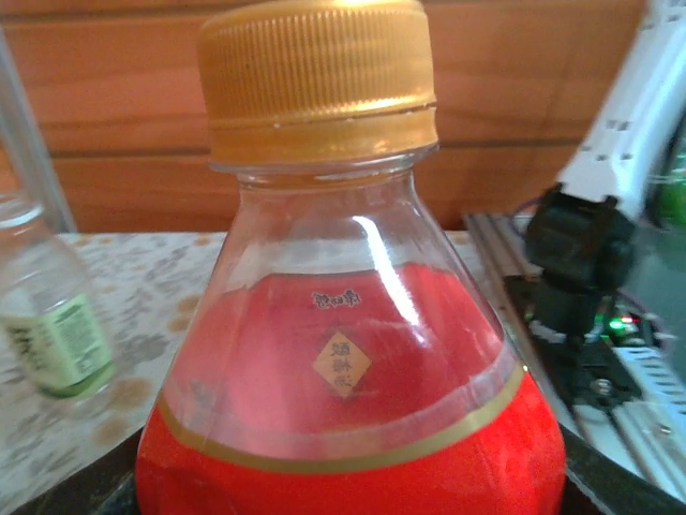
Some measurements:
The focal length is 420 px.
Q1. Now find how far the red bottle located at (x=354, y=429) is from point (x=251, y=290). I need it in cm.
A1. Around 2.8 centimeters, point to point.

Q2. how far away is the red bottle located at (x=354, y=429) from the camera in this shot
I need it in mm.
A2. 62 millimeters.

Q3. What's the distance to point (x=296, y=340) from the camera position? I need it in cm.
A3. The camera is 6.7 centimeters from point (x=296, y=340).

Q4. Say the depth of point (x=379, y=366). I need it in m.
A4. That's 0.065 meters.

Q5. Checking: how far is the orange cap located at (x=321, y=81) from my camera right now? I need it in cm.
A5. Maybe 6.4 centimeters.

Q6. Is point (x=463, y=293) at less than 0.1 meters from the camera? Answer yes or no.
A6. yes

